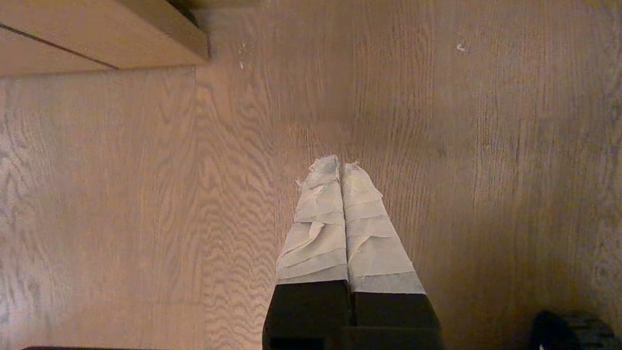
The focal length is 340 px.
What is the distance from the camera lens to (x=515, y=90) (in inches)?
22.20

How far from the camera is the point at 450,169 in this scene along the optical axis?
22.78 inches

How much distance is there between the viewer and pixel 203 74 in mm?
599

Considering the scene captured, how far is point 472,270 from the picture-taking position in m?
0.59

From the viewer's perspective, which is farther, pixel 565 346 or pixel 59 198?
pixel 59 198

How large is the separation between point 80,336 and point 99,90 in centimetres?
49.2

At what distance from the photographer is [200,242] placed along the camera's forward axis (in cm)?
62.1

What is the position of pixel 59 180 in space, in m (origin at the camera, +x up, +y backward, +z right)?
(-0.011, -0.635, -0.487)

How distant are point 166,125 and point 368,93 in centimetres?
36.5

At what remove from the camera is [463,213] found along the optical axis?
0.58 metres

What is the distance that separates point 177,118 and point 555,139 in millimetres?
653

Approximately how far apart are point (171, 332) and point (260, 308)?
0.617ft

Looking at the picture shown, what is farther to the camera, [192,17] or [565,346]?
[192,17]

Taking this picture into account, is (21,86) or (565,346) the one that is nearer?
(565,346)

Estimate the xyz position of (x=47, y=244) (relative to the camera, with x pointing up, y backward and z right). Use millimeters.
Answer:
(-138, -649, -526)

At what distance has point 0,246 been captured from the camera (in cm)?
65.8

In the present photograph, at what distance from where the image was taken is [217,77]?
59.7 centimetres

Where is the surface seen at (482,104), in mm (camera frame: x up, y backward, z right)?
(117, -569, 286)

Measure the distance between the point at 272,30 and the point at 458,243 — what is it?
48.9 cm

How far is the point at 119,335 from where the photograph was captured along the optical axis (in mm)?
651

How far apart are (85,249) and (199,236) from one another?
238mm
